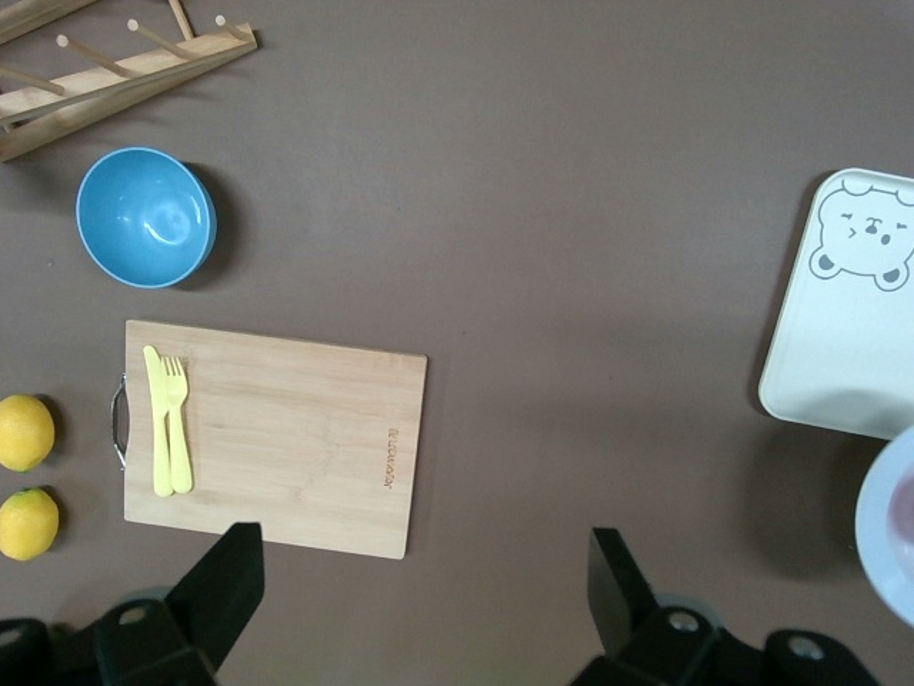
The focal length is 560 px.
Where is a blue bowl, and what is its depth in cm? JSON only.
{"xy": [144, 210], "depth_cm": 57.2}
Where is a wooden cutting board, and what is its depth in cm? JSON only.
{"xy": [303, 429], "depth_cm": 61.2}
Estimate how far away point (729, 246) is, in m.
0.577
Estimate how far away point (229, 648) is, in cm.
12.7
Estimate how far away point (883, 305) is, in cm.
57.8
